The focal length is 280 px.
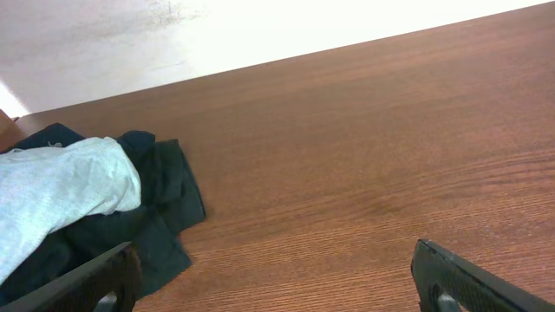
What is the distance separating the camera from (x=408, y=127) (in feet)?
1.18

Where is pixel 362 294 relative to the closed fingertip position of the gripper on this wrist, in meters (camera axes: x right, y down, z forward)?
(0.068, 0.075, 0.127)

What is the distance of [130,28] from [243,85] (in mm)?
240

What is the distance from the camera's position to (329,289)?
0.23m

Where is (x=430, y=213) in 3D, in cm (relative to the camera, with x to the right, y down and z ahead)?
(14.3, 5.4, 26.3)

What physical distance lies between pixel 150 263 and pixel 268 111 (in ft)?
0.89

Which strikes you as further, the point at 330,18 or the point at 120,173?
the point at 330,18

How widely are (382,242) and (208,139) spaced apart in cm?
27.8

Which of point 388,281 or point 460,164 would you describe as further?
point 460,164

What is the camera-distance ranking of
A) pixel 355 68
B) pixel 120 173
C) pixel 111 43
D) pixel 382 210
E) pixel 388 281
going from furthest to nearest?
pixel 111 43 → pixel 355 68 → pixel 120 173 → pixel 382 210 → pixel 388 281

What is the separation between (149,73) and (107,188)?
384 millimetres

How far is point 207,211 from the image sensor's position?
0.32m

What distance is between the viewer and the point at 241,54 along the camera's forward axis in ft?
1.90

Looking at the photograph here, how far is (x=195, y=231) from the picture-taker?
0.970ft

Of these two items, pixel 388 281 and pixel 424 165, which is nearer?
pixel 388 281

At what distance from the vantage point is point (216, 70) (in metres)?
0.60

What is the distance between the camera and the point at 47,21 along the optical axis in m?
0.51

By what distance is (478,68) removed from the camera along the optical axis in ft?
1.42

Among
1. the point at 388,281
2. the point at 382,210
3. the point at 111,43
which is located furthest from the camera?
the point at 111,43

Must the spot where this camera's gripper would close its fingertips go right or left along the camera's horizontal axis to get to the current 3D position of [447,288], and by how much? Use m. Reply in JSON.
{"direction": "right", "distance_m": 0.048}

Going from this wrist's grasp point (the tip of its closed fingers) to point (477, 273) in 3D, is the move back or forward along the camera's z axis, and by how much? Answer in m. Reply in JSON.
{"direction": "back", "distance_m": 0.026}

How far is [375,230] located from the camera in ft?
0.85

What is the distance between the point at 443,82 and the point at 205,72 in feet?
1.46

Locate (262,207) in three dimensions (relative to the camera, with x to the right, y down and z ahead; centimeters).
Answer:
(-1.7, 5.5, 30.5)

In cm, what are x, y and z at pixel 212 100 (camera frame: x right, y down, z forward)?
(-11.9, -10.2, 51.1)

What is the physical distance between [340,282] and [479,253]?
116mm

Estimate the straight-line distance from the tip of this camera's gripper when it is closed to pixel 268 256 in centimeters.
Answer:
17.5
